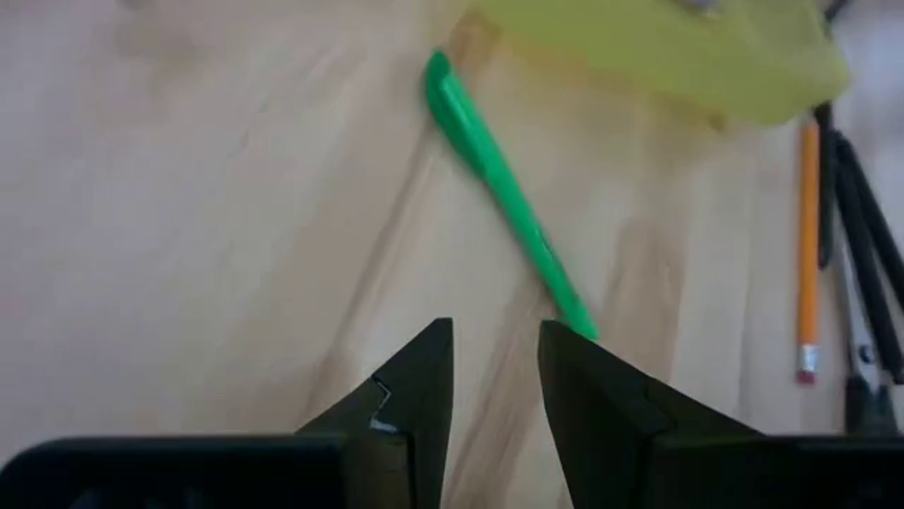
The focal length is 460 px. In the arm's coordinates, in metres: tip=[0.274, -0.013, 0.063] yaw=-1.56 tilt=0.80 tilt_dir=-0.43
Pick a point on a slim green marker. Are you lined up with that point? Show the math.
Slim green marker: at (456, 115)
Going straight down, the gripper lands at: (415, 369)
Error right in the picture ≈ 0.010 m
Error up in the picture ≈ 0.102 m
Picture right, in the arm's axes = (cos(yaw), sin(yaw)) = (cos(-1.56), sin(-1.56)) = (0.011, -1.000)
Picture up, in the arm's axes = (-sin(yaw), cos(yaw)) = (1.000, 0.011)
Move = error right × picture right + error up × picture up = 0.010 × (0.011, -1.000) + 0.102 × (1.000, 0.011) = (0.102, -0.009) m
New position = tip + move = (0.274, -0.013) + (0.102, -0.009) = (0.376, -0.022) m
Length of the move = √(0.102² + (-0.009)²) = 0.102 m
Lined up (within 0.02 m)? 0.102 ≥ 0.02, so no
